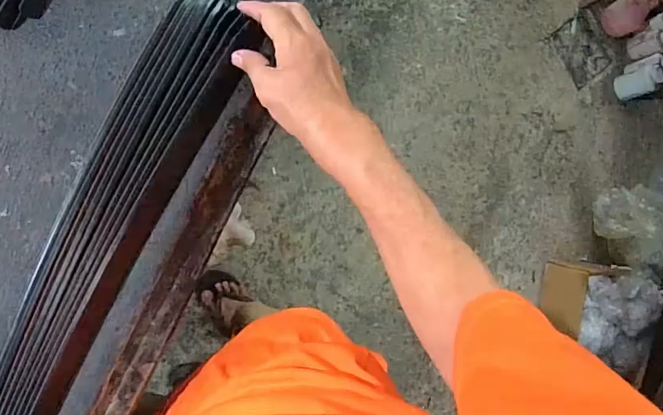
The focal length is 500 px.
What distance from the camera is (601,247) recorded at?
147.4 cm

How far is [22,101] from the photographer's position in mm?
423

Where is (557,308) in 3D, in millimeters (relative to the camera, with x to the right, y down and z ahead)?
(678, 267, 1334)

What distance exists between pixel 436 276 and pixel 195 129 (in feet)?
0.815

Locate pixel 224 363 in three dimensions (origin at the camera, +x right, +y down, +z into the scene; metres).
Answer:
(-0.112, 0.167, 0.502)

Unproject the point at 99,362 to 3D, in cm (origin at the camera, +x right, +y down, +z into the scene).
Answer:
(-22.2, 14.9, 42.6)

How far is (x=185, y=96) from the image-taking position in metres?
0.433

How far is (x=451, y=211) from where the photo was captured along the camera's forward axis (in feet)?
4.560

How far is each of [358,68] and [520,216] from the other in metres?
0.650

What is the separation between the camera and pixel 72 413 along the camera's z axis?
16.46 inches

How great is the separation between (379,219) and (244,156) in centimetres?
16.2

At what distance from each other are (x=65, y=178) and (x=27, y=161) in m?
0.047

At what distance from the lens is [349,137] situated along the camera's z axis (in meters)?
0.390

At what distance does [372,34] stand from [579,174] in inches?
30.96

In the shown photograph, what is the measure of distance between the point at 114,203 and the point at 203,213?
8.7 cm

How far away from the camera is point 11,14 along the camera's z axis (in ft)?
1.371

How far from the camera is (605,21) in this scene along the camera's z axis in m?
1.522

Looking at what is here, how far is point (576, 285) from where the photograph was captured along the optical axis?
1278 mm
